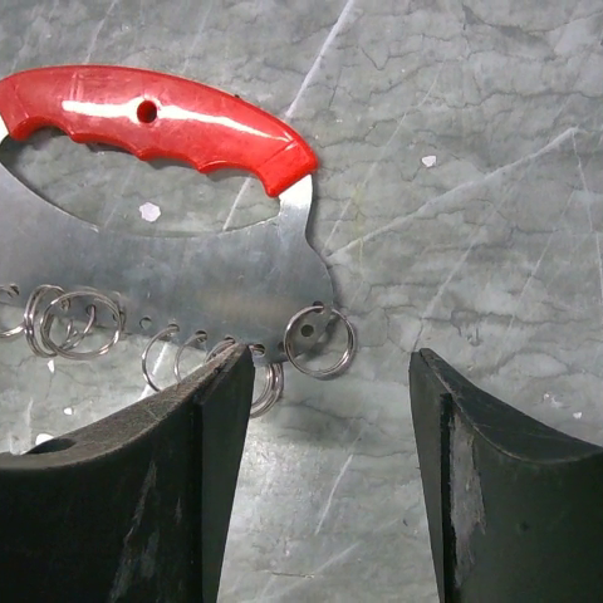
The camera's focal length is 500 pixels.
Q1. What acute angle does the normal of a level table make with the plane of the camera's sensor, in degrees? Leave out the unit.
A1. 77

